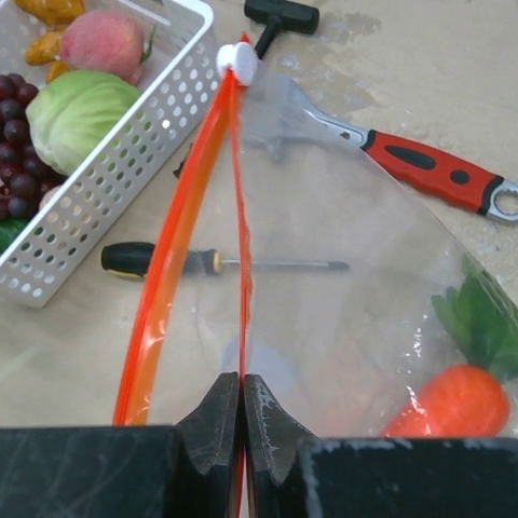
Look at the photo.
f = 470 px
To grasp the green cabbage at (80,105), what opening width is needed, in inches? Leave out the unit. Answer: 3.4
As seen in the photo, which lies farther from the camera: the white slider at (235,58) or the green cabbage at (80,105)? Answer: green cabbage
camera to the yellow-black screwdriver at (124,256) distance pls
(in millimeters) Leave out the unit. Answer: 378
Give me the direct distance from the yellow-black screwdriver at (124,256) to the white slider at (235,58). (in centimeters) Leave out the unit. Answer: 24.0
